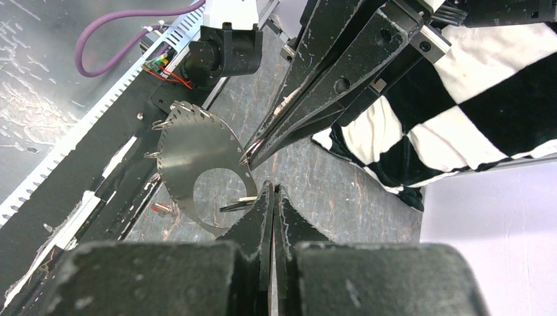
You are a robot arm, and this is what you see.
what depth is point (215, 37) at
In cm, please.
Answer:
37.6
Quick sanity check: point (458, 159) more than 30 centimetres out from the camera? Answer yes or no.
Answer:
Yes.
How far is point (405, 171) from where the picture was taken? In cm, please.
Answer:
64.9
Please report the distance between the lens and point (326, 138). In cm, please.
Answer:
64.9
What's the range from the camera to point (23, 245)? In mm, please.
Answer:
319
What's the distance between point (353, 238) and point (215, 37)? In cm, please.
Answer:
51.2
